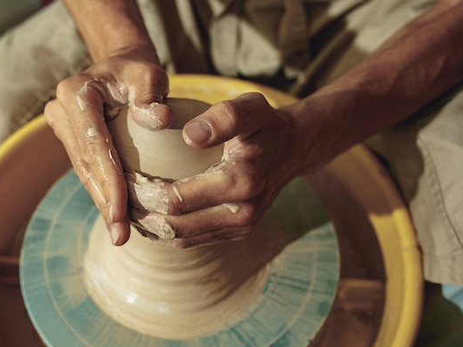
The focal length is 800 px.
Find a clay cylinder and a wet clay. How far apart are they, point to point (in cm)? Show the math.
Clay cylinder: pixel (162, 144), depth: about 61.5 cm
Wet clay: pixel (158, 266), depth: about 69.8 cm
Difference across the image: about 10.2 cm
Depth difference = 69.8 - 61.5 = 8.3 cm
Total distance = sqrt(difference across the image^2 + depth difference^2) = sqrt(10.2^2 + 8.3^2) = 13.2 cm
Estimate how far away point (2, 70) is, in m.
0.907
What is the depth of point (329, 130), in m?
0.729
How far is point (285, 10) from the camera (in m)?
0.924
